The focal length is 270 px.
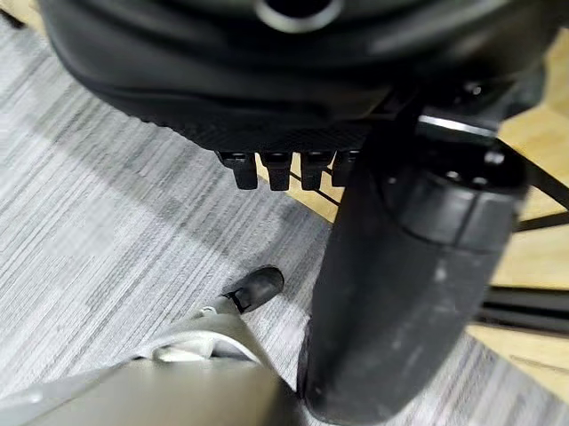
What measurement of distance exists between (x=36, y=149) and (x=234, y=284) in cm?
53.2

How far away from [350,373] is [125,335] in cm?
63.5

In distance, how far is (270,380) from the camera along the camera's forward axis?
99 millimetres

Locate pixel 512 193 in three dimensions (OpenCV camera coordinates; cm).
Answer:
(3.6, -0.5, 4.5)

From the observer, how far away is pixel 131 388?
87mm

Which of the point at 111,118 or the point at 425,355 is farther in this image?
the point at 111,118

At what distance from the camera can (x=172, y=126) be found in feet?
0.237

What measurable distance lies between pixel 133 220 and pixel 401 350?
0.650 m

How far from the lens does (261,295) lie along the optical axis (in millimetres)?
554

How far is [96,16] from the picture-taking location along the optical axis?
41mm

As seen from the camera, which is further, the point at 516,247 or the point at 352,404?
the point at 516,247

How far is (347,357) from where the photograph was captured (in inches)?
2.71

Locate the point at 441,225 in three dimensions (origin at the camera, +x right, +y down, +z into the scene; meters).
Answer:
(0.025, 0.001, 0.047)

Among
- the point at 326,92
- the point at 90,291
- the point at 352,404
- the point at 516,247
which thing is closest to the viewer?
the point at 326,92

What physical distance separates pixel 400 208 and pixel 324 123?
2.7 cm

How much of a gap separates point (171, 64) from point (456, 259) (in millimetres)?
61

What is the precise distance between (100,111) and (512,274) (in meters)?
0.822

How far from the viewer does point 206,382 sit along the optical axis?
9.0cm

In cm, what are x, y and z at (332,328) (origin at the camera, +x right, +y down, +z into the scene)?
(0.9, 2.8, 7.0)

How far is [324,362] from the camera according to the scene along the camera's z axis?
0.247 ft

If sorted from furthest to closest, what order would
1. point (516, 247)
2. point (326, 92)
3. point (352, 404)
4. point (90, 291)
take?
point (90, 291) → point (516, 247) → point (352, 404) → point (326, 92)

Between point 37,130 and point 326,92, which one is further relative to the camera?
point 37,130

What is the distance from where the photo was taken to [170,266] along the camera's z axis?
580 mm
